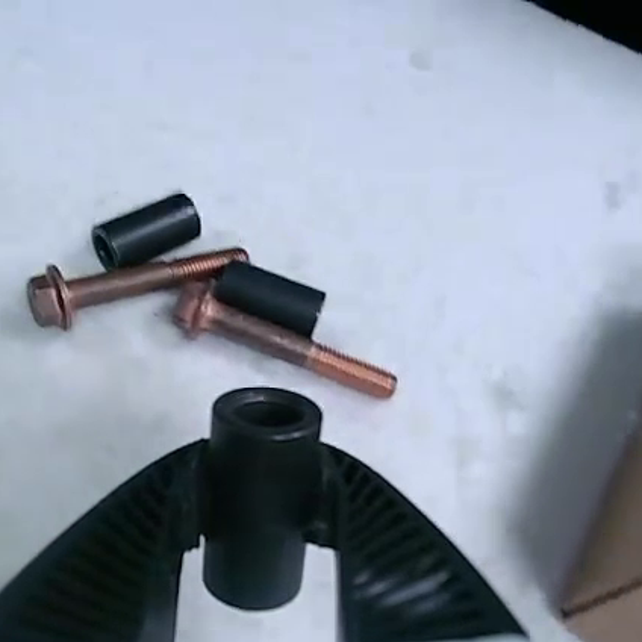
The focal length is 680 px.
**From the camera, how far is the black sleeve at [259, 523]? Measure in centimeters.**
11.9 centimeters, roughly.

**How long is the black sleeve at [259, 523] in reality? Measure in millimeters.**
It's 41 millimeters long.

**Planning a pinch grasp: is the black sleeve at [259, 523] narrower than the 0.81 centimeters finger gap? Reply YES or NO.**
NO

